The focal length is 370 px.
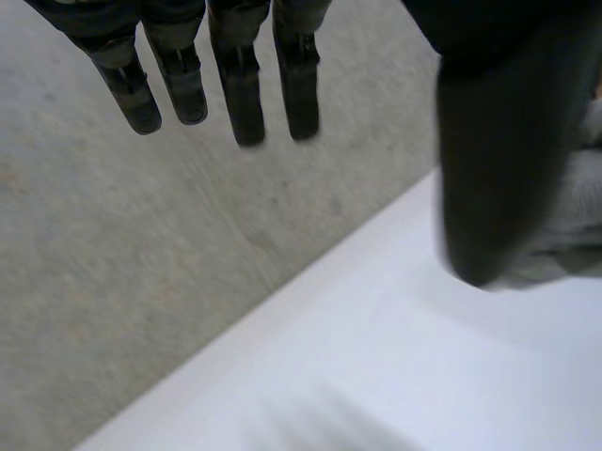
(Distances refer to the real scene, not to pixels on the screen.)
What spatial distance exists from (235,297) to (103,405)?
0.890 ft

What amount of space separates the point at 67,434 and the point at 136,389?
0.369 feet

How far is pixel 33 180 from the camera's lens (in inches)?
22.48

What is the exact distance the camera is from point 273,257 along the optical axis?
726mm

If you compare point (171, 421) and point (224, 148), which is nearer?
point (171, 421)

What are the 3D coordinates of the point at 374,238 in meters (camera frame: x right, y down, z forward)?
(0.136, 0.018, 0.691)

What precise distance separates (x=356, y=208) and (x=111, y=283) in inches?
19.56

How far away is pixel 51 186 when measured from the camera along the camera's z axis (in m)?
0.58

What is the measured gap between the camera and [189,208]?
66.6 cm

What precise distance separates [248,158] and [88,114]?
278 millimetres

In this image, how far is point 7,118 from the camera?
56.2cm

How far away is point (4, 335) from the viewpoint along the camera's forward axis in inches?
21.53

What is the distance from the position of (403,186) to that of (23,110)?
73.9 centimetres

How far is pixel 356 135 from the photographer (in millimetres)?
820

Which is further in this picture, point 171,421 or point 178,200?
point 178,200

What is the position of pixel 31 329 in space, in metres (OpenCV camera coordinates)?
(-0.414, 0.155, 0.560)

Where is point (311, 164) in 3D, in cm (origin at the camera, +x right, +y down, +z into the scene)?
(2.1, -13.3, 77.1)

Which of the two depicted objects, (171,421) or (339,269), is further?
(339,269)

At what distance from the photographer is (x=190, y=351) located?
25.65 inches

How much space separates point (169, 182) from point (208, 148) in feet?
0.31

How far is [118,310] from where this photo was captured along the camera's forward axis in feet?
2.00
